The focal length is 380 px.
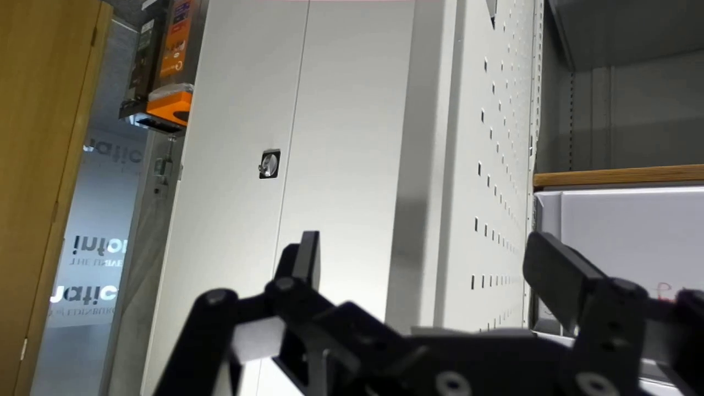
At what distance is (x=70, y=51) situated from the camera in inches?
77.56

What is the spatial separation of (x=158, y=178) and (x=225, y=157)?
3.498 feet

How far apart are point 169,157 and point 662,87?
2.236 m

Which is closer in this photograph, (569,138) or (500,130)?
(500,130)

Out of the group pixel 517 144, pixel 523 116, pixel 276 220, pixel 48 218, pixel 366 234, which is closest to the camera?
pixel 517 144

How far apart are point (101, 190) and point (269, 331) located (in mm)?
2516

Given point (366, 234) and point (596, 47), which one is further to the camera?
point (596, 47)

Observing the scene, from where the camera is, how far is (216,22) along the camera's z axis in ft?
5.184

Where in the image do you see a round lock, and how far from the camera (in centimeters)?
[269, 164], 120.9 centimeters

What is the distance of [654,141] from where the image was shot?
112.9 cm

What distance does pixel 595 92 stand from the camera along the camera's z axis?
1242 millimetres

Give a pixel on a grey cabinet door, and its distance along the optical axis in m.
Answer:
(432, 220), 0.167 m

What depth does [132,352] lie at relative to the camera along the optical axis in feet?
6.663

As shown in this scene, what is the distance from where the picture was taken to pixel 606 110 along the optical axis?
121.5 cm

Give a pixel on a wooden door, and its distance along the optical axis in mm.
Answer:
[41,165], 1893 mm

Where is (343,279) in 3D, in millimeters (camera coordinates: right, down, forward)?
(-8, 208, 951)

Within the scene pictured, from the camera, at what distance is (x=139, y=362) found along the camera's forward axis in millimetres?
1974

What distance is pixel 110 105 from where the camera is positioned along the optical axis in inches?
86.87

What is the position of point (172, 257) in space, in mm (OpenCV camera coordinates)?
(-670, 232, 1454)

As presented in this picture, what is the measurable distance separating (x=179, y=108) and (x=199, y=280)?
0.827m
